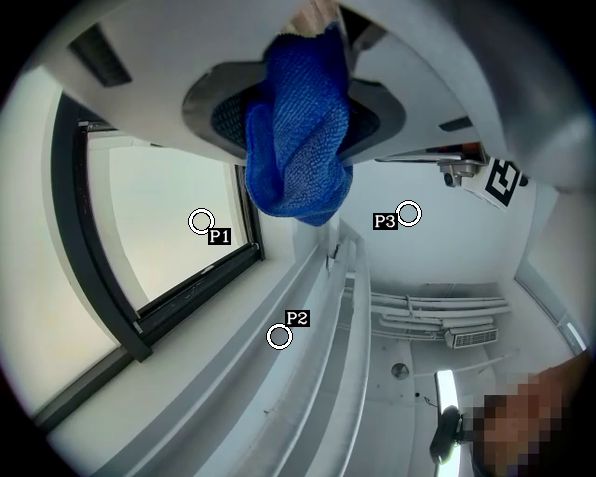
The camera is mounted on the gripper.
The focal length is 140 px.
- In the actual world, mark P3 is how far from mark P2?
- 1.883 m
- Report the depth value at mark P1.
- 0.695 m
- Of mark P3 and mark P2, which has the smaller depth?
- mark P2
